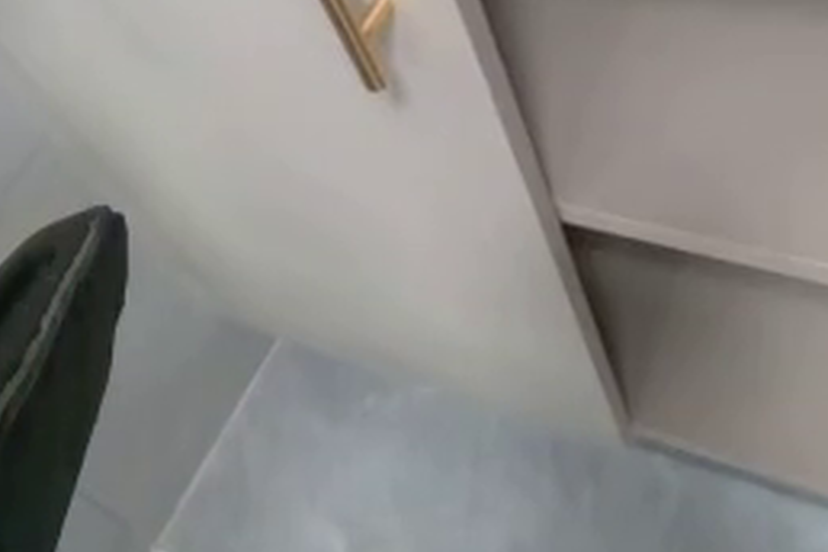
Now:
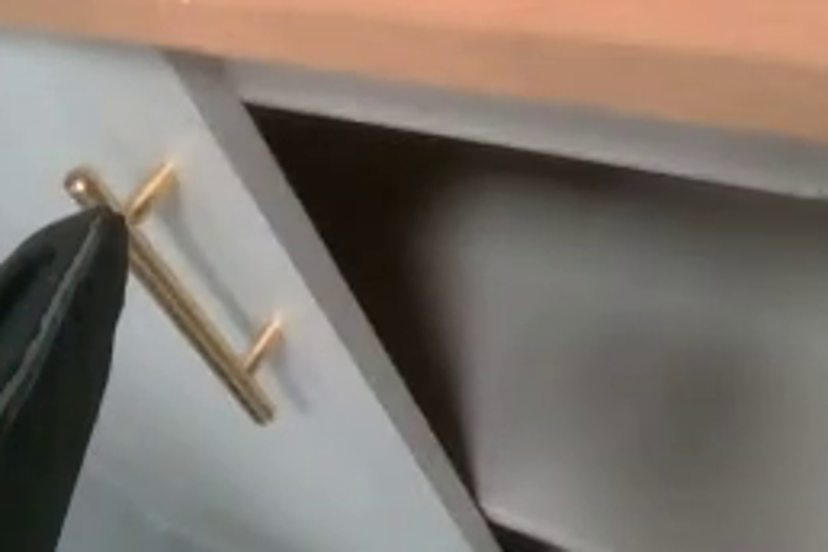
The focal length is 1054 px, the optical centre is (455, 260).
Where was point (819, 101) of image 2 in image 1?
out of view
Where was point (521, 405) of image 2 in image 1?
[584, 122]
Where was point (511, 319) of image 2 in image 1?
[569, 51]
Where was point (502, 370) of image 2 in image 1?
[564, 94]
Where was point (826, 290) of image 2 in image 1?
out of view
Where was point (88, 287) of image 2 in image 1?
on the gripper
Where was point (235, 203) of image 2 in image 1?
out of view
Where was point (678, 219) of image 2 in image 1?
out of view
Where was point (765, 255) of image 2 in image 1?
out of view
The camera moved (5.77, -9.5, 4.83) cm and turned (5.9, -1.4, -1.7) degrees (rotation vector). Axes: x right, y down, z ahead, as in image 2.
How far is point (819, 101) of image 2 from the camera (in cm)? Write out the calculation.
In image 1: out of view, so can't triangulate
Depth by eye ≈ 17.7 cm
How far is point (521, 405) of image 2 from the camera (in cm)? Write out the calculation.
In image 1: (584, 122)
Lens distortion: small
With the camera's turn undone = (584, 122) rotated by (-5.9, 1.4, 1.7) degrees = (612, 235)
Disparity in y = 235 − 405 = -170 px
Pixels from centre = 235 − 260 = -25 px
Depth = (focal length × move down − pixels from centre × move ahead) ÷ disparity = (1054 × (-9.5) − (-25) × 4.83) ÷ (-170) = (-10013 − (-120.75)) ÷ (-170) = -9892.25 ÷ (-170) = 58.2 cm
